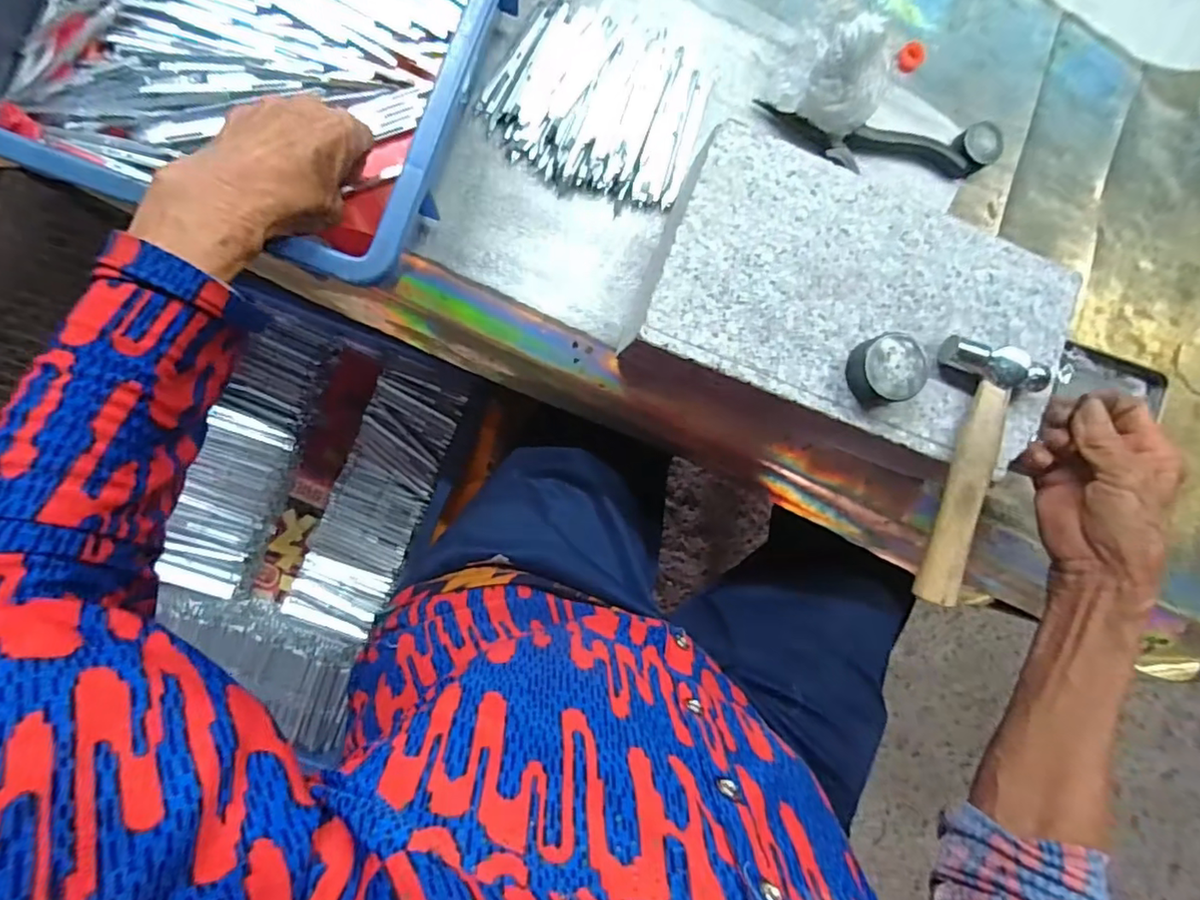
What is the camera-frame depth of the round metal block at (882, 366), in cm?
33.0
